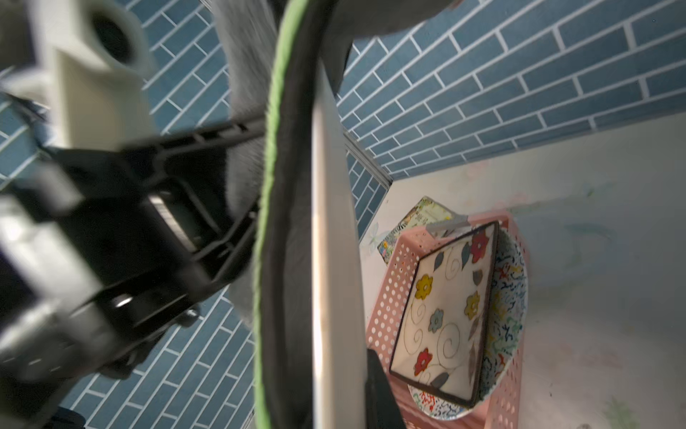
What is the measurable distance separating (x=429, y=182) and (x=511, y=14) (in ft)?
1.192

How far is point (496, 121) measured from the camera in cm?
51.1

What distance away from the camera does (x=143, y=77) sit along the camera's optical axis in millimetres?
120

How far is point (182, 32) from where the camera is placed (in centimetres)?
59.8

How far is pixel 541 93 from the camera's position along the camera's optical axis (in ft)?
1.404

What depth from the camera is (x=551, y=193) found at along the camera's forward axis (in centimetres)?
39.6

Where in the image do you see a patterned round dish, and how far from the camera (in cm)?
[509,297], 26.6 cm

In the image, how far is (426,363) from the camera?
1.114ft

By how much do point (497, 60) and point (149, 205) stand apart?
1.767 ft

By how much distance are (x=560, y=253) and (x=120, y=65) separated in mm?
475

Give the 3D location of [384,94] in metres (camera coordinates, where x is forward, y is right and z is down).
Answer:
(0.601, 0.096, -0.297)

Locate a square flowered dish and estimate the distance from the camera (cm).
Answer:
(445, 315), 34.9 cm

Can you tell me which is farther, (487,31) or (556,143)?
(556,143)

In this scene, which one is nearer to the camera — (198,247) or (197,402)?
(198,247)

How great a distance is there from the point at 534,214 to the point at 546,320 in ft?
0.549

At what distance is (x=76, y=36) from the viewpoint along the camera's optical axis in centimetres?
9.7

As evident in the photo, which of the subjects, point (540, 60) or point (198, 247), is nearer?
point (198, 247)

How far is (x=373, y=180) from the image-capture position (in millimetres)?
857

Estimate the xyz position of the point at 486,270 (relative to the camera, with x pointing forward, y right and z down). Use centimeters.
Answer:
(30.1, 17.5, 5.6)
